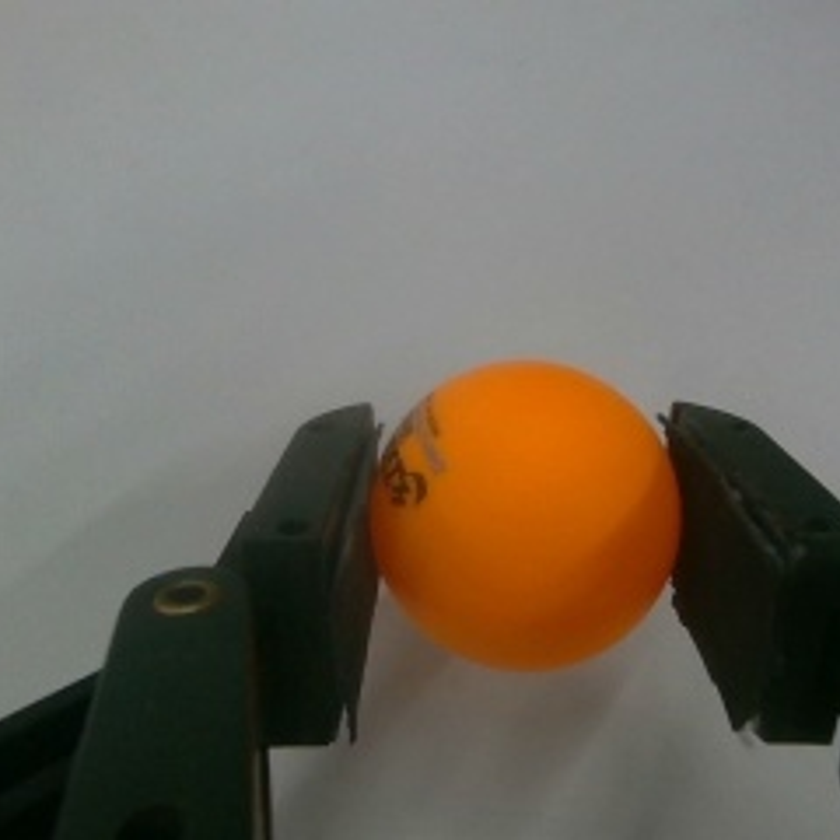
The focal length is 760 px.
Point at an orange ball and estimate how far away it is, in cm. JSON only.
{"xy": [523, 491], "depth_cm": 7.2}
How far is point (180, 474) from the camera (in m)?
0.14
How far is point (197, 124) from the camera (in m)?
0.19
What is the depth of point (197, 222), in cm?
17.1
